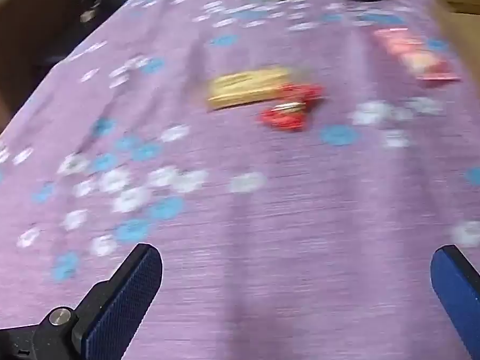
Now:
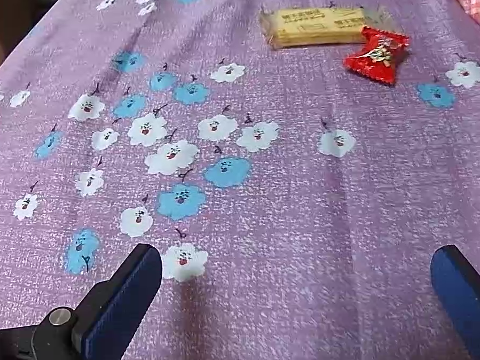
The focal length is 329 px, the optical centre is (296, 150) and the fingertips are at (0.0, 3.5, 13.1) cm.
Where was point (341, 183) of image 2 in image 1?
[245, 213]
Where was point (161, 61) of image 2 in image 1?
[127, 126]
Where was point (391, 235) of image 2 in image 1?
[280, 251]
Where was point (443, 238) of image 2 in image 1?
[326, 253]
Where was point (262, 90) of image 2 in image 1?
[198, 145]
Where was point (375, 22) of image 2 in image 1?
[295, 78]
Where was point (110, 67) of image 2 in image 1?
[90, 132]
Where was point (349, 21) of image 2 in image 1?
[270, 80]
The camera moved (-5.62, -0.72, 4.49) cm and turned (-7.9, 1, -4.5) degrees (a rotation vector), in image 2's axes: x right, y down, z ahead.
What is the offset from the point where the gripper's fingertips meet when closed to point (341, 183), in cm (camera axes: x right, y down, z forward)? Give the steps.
Match in image 1: (245, 213)
Lens distortion: small
Corrected for the turn = (245, 213) rotated by (7.9, -1, 4.5) degrees = (237, 163)
Shift in x = 237 - 341 = -104 px
Pixels from centre = 237 - 296 = -59 px
Depth = (focal length · move right - pixels from centre · move ahead) / shift = (329 · (-5.62) - (-59) · 4.49) / (-104) = (-1848.98 - (-264.91)) / (-104) = -1584.07 / (-104) = 15.2 cm
Right of the camera = (x - centre x) · depth / focal length = (341 - 296) · 15.2 / 329 = 2.1 cm
Down from the camera = (y - centre y) · depth / focal length = (183 - 150) · 15.2 / 329 = 1.5 cm
From the fingertips = (right, down, depth) - fingertips = (2.1, 1.5, 15.2) - (0.0, 3.5, 13.1) = (2.1, -2.0, 2.1) cm
Would closing now pinch that exact spot? no
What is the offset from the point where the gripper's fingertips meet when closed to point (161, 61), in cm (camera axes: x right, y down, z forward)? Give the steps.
Match in image 1: (127, 126)
Lens distortion: too large to triangulate
Depth ≈ 20.8 cm
Right of the camera ≈ -9.3 cm
Down from the camera ≈ -6.2 cm
From the fingertips = (right, down, depth) - fingertips = (-9.3, -6.2, 20.8) - (0.0, 3.5, 13.1) = (-9.3, -9.7, 7.7) cm
Would closing now pinch that exact spot? no
